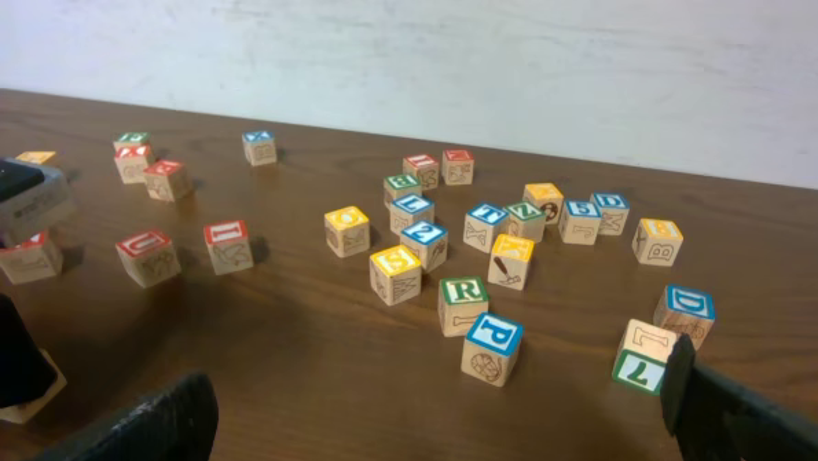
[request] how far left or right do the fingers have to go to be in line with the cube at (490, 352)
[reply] 1.3 inches to the right
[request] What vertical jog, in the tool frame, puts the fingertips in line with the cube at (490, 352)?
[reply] 4.0 inches down
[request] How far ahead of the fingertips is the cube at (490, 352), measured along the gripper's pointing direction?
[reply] 5.9 inches
